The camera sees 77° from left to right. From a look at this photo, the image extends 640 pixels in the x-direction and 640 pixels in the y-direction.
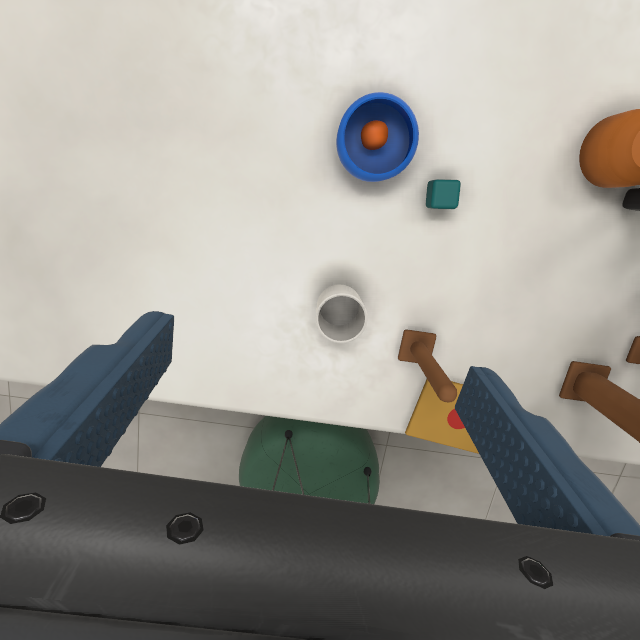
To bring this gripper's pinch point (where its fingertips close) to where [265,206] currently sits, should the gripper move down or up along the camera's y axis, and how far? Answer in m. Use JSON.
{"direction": "up", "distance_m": 0.189}

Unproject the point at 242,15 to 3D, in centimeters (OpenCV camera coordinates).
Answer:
(-10.4, -40.8, 53.5)

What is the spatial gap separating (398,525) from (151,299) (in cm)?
65.6

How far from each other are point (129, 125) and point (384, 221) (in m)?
0.40

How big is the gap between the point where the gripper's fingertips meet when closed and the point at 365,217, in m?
0.50

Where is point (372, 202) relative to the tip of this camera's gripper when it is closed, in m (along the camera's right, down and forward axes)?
(0.079, -0.194, 0.454)

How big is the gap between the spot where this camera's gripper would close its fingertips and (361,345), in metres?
0.53

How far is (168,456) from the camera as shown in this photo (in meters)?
1.64

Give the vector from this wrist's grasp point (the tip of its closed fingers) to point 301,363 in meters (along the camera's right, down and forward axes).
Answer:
(-0.032, 0.058, 0.530)

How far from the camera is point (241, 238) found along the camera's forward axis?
2.036ft

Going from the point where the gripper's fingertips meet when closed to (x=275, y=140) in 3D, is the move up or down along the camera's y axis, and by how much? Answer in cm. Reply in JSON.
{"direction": "up", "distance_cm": 27.7}

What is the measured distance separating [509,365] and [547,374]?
70 mm

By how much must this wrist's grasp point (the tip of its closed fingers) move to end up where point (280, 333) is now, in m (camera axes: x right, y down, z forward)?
(-0.067, 0.006, 0.514)

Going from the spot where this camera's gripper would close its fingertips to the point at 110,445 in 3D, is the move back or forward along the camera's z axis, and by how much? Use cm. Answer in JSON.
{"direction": "back", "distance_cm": 4.9}

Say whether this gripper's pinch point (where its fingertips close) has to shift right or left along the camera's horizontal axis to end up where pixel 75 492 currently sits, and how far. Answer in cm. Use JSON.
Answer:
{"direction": "left", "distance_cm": 3.5}

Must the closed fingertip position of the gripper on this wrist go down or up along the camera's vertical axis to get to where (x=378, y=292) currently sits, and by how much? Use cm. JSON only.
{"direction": "up", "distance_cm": 6.1}

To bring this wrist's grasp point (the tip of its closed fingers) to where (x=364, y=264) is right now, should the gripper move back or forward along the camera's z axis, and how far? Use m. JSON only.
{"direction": "forward", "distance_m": 0.481}

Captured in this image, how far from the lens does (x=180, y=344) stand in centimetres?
67.1

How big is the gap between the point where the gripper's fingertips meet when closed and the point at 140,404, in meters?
0.06

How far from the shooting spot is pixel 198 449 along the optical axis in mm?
1633
